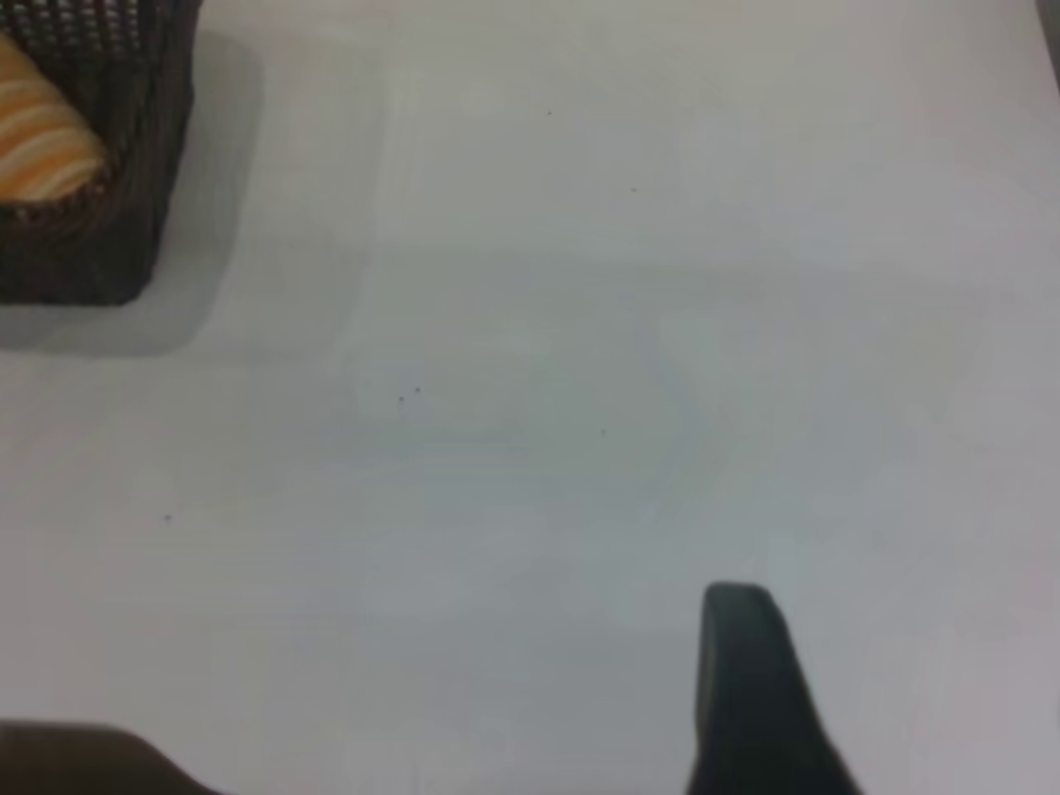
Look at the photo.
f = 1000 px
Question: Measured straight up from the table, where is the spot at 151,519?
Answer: approximately 0 mm

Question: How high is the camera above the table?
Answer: approximately 422 mm

